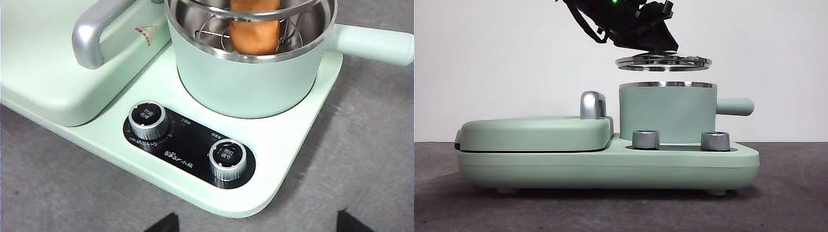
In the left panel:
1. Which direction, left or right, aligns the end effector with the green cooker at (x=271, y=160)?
I'd say right.
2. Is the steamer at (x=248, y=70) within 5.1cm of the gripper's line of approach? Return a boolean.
True
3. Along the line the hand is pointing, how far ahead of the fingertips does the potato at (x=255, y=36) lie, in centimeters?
Looks like 23.5cm.
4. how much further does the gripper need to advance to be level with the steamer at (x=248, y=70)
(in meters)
Estimated 0.192m.
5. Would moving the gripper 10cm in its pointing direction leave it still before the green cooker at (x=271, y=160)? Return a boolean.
True
